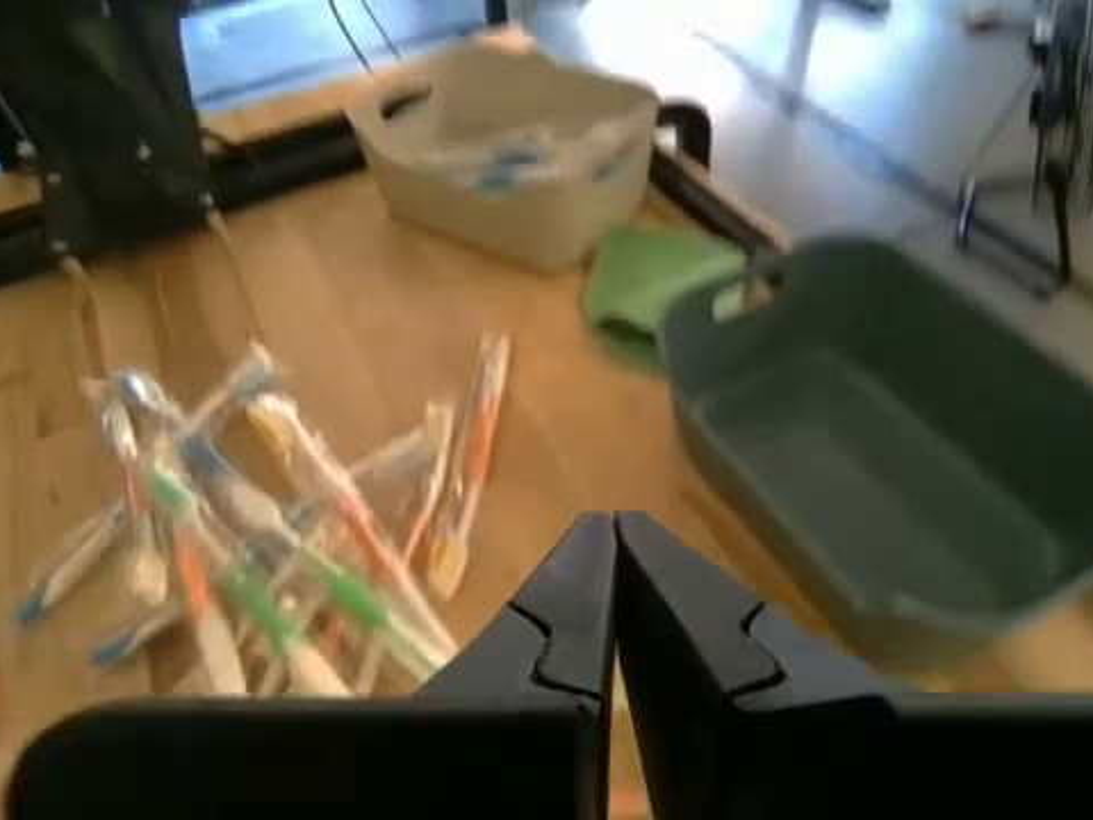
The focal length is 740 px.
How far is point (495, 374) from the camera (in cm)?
43.6
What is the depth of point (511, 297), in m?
0.494
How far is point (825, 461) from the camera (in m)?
0.383
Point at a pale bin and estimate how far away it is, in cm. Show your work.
Pixel: (499, 140)
Edge pixels: (362, 98), (642, 195)
Span in the image = sqrt((642 - 362)^2 + (195 - 98)^2) = 296 px
Actual span: about 21.8 cm
Distance = focal length * actual span / span in the image = 740 * 21.8 / 296 = 54.5 cm
